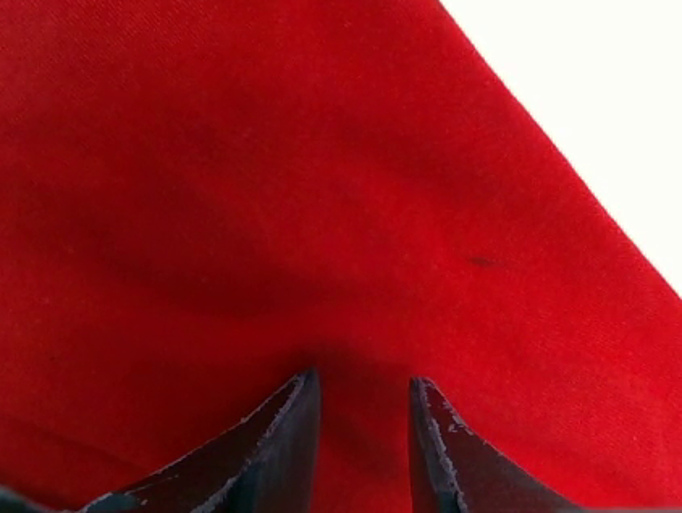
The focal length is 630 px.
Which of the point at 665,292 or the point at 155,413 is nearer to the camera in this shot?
the point at 155,413

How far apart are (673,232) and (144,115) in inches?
6.37

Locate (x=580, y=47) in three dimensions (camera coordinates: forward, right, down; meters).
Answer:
(0.171, 0.065, -0.056)

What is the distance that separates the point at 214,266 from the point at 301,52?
0.053m

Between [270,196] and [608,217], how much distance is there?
0.099 metres

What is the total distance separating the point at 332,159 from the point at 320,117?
0.010m

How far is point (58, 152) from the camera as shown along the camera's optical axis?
149 millimetres

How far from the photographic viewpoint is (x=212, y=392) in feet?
0.517

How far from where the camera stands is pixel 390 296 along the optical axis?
164 mm

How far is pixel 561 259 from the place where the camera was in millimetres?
177

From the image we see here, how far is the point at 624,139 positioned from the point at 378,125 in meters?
0.078

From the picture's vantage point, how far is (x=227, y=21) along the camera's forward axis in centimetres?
14.8

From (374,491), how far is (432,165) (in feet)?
0.292

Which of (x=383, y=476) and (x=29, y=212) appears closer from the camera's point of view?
(x=29, y=212)

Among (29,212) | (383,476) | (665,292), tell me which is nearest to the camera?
(29,212)

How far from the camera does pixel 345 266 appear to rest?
6.27 inches

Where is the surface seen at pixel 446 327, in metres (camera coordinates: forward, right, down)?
(0.170, 0.029, 0.019)

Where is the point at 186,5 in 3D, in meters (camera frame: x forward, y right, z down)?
(0.146, -0.034, -0.055)

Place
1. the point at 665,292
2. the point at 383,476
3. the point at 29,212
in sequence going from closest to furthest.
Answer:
the point at 29,212, the point at 383,476, the point at 665,292

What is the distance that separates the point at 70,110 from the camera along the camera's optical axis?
14.8 centimetres

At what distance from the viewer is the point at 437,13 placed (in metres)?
0.154

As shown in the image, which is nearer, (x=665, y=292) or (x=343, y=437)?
(x=343, y=437)

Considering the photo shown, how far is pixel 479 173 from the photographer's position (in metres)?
0.168
